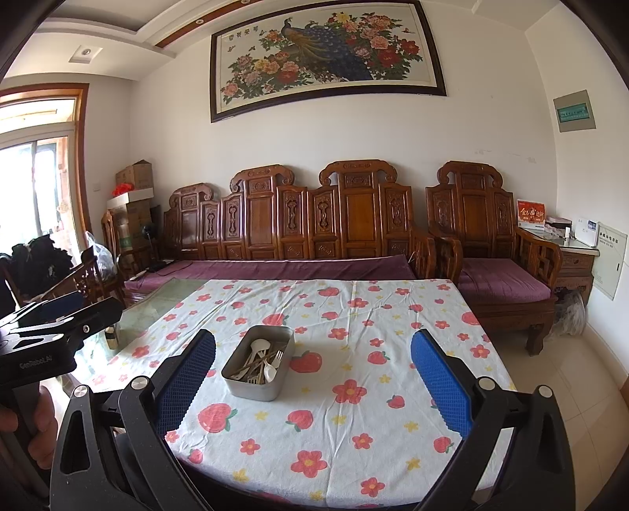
What's the distance from my viewpoint to the spot at (x=252, y=192)? Tell me briefly.
Answer:
Its depth is about 1.69 meters.
Estimate, in the real 3D scene, the distance from the spot at (x=165, y=248) to the spot at (x=220, y=98). Tell me briefly.
Answer:
Somewhere around 1.41 meters.
Depth comparison between the spot at (x=165, y=248) and the spot at (x=215, y=383): which is farther? Tell me briefly.
Answer:
My answer is the spot at (x=165, y=248).
How far is the spot at (x=216, y=118) from me, looking through this camera? Tell me briefly.
Answer:
The spot at (x=216, y=118) sits about 1.59 meters away.
